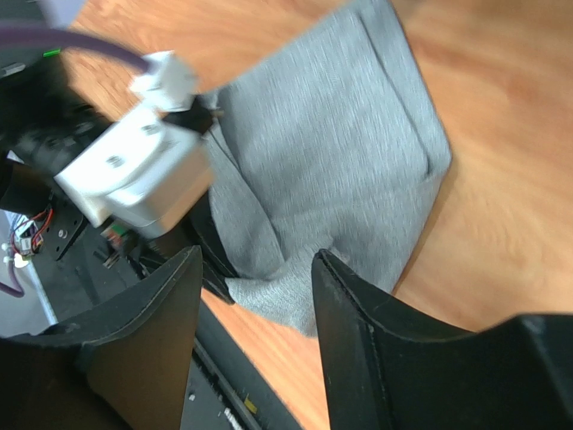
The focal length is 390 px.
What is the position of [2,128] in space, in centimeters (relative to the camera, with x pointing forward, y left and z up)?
(18.6, 14.7, 4.5)

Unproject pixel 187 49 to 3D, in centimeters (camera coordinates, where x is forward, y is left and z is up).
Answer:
(42.8, 11.3, 18.8)

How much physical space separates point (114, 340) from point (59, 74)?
18.0 cm

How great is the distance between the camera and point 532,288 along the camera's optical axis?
22.3 centimetres

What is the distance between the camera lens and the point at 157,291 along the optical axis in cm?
9.8

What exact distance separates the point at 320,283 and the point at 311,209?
177 mm

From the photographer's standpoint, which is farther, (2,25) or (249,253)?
(249,253)

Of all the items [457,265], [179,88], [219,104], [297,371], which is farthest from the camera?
[219,104]

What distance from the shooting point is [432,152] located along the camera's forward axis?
26.8 cm

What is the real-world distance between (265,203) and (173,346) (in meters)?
0.224

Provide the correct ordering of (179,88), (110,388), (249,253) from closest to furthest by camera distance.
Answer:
(110,388) < (179,88) < (249,253)

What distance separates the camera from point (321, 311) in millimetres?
126

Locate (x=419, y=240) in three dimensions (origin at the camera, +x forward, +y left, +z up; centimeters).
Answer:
(25.8, -8.6, -1.7)

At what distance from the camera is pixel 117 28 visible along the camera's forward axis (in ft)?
1.703

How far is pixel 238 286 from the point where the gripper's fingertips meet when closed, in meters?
0.131

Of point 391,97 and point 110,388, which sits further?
point 391,97

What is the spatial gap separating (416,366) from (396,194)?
0.231 meters

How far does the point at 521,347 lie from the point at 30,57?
0.205 meters

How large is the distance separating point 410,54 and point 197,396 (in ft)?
1.030

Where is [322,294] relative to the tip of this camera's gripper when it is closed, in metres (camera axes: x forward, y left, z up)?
(-0.026, -0.024, -0.008)

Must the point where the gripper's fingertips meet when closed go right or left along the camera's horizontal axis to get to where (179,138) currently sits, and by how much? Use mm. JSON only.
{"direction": "left", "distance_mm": 33}

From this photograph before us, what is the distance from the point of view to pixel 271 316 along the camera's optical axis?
10.26 inches

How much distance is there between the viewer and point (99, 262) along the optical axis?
40.5cm

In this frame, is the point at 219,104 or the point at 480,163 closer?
the point at 480,163

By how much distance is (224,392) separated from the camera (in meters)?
0.305

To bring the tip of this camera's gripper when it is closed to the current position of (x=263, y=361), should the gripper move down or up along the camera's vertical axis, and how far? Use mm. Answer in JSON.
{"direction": "down", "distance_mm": 93}

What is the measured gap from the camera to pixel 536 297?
0.221m
